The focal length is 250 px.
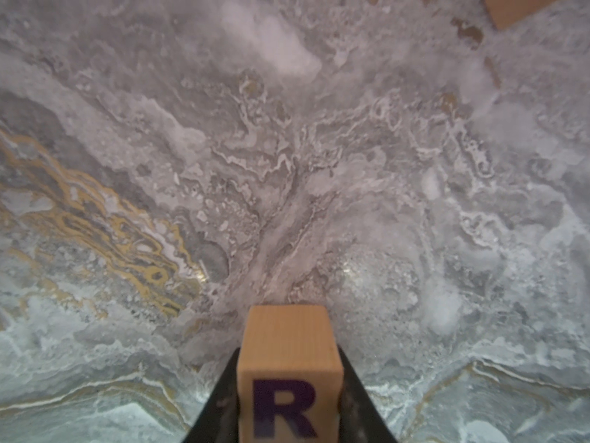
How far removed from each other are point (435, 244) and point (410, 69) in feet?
0.192

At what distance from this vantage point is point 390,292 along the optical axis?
9.9 cm

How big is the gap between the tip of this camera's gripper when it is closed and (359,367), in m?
0.032

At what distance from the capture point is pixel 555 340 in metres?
0.110

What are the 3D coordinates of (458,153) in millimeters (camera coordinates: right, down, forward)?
(57, -22, 88)

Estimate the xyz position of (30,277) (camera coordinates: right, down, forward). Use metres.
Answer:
(-0.097, 0.019, 0.088)

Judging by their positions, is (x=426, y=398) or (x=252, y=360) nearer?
(x=252, y=360)

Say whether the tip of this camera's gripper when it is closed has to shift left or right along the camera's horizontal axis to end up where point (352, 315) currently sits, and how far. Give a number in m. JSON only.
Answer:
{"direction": "right", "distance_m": 0.025}

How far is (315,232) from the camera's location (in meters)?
0.092

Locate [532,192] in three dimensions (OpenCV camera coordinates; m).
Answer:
(0.087, -0.010, 0.093)

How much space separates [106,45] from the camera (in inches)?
2.89

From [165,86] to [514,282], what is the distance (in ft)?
0.477

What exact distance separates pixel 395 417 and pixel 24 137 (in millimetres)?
175

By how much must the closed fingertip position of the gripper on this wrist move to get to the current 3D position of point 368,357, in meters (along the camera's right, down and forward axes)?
(0.033, 0.004, 0.010)

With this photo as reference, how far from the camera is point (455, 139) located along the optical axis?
8.7cm

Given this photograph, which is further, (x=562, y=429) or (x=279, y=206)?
(x=562, y=429)

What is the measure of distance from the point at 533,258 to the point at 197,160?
132 mm

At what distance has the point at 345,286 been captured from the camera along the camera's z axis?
0.097 metres

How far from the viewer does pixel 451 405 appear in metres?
0.114

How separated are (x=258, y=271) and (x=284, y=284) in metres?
0.011

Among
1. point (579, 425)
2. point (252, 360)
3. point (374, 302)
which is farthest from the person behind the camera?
point (579, 425)

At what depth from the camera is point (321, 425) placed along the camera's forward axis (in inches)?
2.85

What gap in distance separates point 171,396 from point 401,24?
155 millimetres

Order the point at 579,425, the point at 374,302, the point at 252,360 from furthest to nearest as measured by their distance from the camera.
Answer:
1. the point at 579,425
2. the point at 374,302
3. the point at 252,360

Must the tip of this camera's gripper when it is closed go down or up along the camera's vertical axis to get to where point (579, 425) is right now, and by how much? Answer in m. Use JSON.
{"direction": "down", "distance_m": 0.041}

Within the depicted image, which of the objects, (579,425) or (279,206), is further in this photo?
(579,425)

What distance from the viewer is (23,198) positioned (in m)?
0.082
